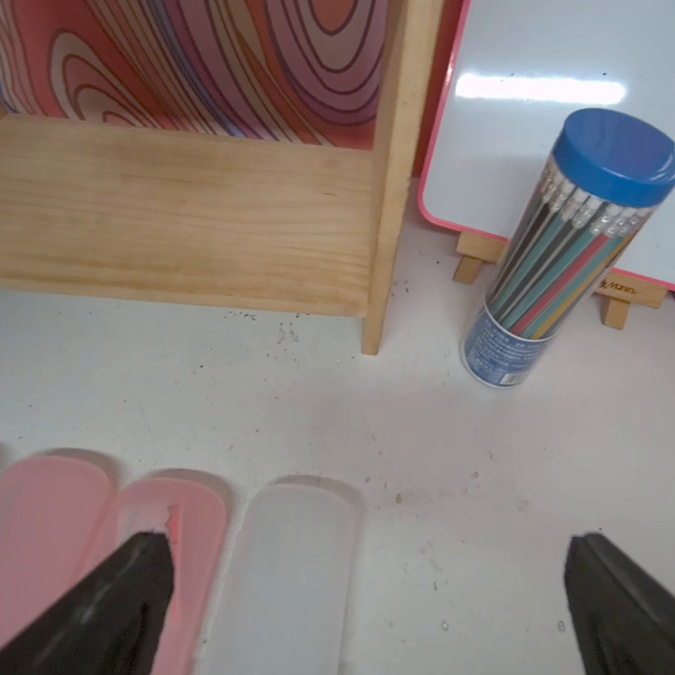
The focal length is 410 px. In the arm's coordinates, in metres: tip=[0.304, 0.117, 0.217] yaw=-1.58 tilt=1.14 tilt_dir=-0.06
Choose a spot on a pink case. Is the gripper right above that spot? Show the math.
Pink case: pixel (8, 570)
Going straight down, the gripper lands at: (341, 635)
Gap right in the image ≈ -0.203 m
Gap up in the image ≈ 0.026 m
Image right, in the arm's axes = (cos(yaw), sin(yaw)) = (cos(-1.58), sin(-1.58)) = (-0.009, -1.000)
Image up, in the arm's axes = (-sin(yaw), cos(yaw)) = (1.000, -0.009)
Move = gap right × image right + gap up × image up = -0.203 × (-0.009, -1.000) + 0.026 × (1.000, -0.009) = (0.028, 0.203) m
Goal = tip + move = (0.304, 0.117) + (0.028, 0.203) = (0.332, 0.320) m
Length of the move = √(0.028² + 0.203²) = 0.205 m
Lined up (within 0.02 m)? 0.205 ≥ 0.02, so no
